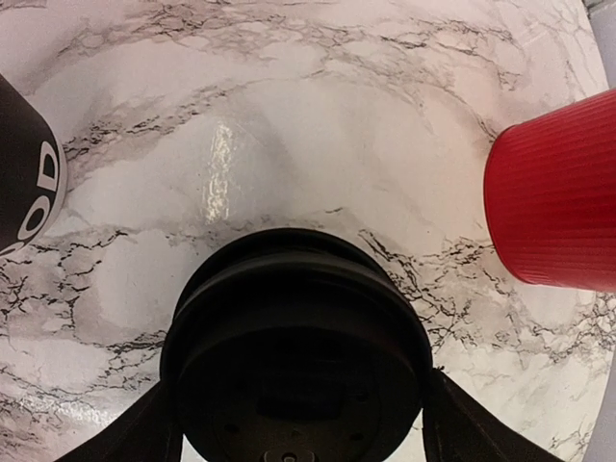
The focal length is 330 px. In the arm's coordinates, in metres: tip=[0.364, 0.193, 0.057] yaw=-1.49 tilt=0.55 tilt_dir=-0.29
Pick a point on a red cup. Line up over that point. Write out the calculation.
Red cup: at (551, 168)
Spot straight below the gripper: (303, 396)
Offset right in the picture ≈ 0.122 m
Offset up in the picture ≈ 0.080 m
Picture right, in the arm's axes = (cos(yaw), sin(yaw)) = (cos(-1.49), sin(-1.49)) = (0.081, -0.997)
Picture up, in the arm's axes = (-sin(yaw), cos(yaw)) = (0.997, 0.081)
Move = offset right × picture right + offset up × picture up = 0.122 × (0.081, -0.997) + 0.080 × (0.997, 0.081) = (0.090, -0.115) m
New position = tip + move = (0.364, 0.193) + (0.090, -0.115) = (0.454, 0.078) m
Length of the move = √(0.090² + (-0.115)²) = 0.146 m
Lined up before moving (within 0.02 m)? 0.146 ≥ 0.02, so no
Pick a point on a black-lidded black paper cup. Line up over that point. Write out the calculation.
Black-lidded black paper cup: at (33, 170)
Spot straight below the gripper: (303, 396)
Offset right in the picture ≈ -0.091 m
Offset up in the picture ≈ 0.073 m
Picture right, in the arm's axes = (cos(yaw), sin(yaw)) = (cos(-1.49), sin(-1.49)) = (0.081, -0.997)
Picture up, in the arm's axes = (-sin(yaw), cos(yaw)) = (0.997, 0.081)
Move = offset right × picture right + offset up × picture up = -0.091 × (0.081, -0.997) + 0.073 × (0.997, 0.081) = (0.065, 0.097) m
New position = tip + move = (0.364, 0.193) + (0.065, 0.097) = (0.429, 0.290) m
Length of the move = √(0.065² + 0.097²) = 0.117 m
Lined up before moving (within 0.02 m)? 0.117 ≥ 0.02, so no
